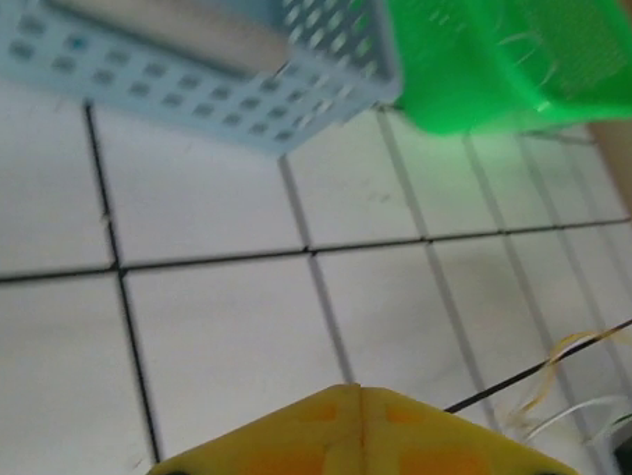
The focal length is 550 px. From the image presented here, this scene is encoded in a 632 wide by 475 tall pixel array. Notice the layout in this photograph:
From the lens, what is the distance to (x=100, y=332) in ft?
0.68

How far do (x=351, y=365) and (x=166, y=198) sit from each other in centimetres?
11.9

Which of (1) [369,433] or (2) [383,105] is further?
(2) [383,105]

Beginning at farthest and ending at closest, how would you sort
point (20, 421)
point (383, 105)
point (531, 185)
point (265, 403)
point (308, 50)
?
point (531, 185), point (383, 105), point (265, 403), point (308, 50), point (20, 421)

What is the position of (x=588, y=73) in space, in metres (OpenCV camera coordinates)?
(0.298, -0.180, 0.577)

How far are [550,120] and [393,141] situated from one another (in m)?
0.10

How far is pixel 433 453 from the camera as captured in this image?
0.07 metres

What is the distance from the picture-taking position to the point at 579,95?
0.58 m

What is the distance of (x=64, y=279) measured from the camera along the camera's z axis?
207 millimetres

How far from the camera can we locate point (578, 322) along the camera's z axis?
441mm

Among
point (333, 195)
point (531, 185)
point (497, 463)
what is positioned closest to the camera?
point (497, 463)

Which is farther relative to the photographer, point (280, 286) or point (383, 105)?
point (383, 105)

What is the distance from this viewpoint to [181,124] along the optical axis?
25.7cm

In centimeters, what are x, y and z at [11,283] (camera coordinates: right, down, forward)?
(-10.4, 1.6, 19.5)

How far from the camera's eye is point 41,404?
0.19m

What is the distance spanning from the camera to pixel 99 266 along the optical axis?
216 millimetres

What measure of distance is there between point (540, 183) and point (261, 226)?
330mm

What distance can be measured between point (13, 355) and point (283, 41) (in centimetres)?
14.2

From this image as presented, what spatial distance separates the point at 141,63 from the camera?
211mm

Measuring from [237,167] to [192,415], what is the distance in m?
0.12

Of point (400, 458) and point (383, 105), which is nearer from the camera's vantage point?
point (400, 458)

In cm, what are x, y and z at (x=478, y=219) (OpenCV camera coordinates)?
(12.1, -1.4, 40.4)
